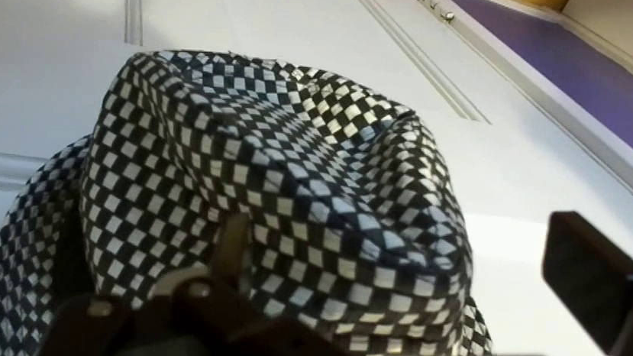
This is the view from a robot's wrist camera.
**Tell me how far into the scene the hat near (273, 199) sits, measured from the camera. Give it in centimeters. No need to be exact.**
17

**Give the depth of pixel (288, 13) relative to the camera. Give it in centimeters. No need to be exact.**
74

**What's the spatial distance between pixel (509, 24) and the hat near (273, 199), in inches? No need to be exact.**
45

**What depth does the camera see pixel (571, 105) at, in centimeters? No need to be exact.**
74

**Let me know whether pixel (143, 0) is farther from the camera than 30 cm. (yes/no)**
Yes.

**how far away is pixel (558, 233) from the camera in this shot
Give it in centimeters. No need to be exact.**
16

